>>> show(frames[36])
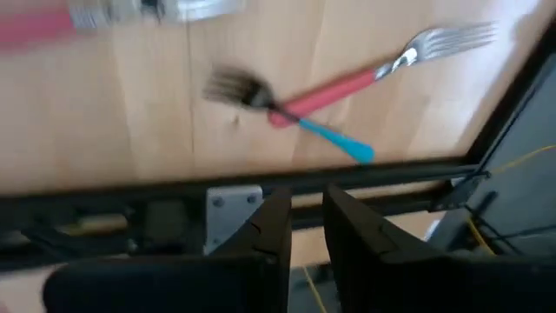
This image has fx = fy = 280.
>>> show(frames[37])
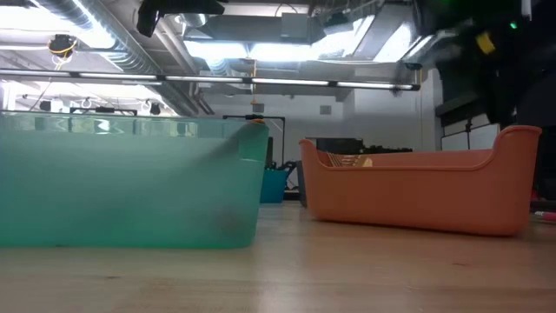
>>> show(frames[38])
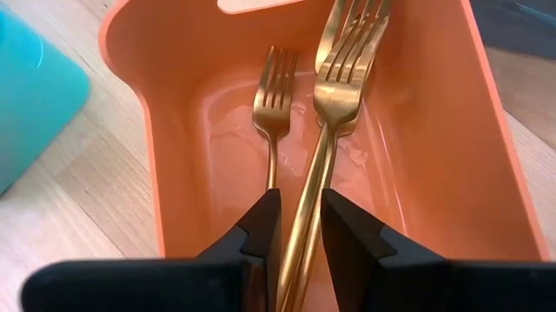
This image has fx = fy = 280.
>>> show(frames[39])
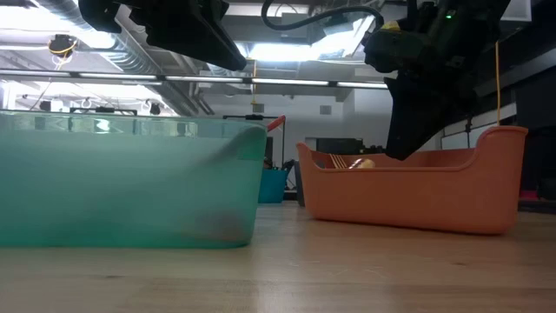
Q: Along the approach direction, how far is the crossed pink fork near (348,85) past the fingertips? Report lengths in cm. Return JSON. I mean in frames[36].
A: {"answer_cm": 14.7}
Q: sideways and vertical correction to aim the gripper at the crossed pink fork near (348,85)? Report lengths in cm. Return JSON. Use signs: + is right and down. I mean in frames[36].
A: {"right_cm": 5.0, "down_cm": -2.7}
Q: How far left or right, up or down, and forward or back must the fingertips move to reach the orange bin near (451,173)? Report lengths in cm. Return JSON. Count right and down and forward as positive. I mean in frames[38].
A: {"right_cm": 6.7, "down_cm": -0.4, "forward_cm": 1.7}
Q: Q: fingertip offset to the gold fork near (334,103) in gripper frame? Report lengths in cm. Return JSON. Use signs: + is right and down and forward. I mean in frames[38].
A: {"right_cm": 1.6, "down_cm": -3.2, "forward_cm": 3.3}
